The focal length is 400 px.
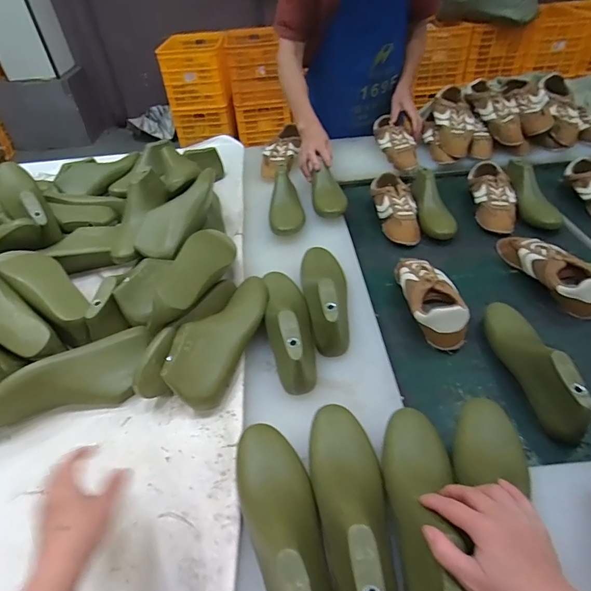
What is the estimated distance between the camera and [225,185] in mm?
1117

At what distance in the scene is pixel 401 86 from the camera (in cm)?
122.4

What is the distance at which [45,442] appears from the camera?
571 millimetres

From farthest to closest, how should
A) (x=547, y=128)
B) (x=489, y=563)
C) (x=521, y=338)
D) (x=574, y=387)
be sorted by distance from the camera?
(x=547, y=128) → (x=521, y=338) → (x=574, y=387) → (x=489, y=563)

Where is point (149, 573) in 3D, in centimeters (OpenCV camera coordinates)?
(-15.9, 30.3, 44.0)

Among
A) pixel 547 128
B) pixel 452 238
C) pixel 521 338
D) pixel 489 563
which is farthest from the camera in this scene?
pixel 547 128

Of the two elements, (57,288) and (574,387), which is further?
(57,288)

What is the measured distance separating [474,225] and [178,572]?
0.92m

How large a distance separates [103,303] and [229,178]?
23.83 inches

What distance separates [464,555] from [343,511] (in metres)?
0.11

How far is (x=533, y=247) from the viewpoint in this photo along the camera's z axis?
825 mm

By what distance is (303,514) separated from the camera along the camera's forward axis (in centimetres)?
43.9

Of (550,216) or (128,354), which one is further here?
(550,216)

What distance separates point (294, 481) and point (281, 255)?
0.47 m

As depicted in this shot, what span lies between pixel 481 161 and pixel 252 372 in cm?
85.5

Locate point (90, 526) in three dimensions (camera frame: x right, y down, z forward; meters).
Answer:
(-0.177, 0.199, 0.348)

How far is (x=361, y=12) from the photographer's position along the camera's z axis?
1.09 m

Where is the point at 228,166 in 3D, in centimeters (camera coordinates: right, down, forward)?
(-19.8, -38.2, 119.8)

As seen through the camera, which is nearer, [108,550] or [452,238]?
[108,550]

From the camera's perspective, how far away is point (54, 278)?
71.3 centimetres

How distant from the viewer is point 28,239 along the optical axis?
79.1 cm

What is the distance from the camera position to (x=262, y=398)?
60.4cm

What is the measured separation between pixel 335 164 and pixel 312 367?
2.815 ft
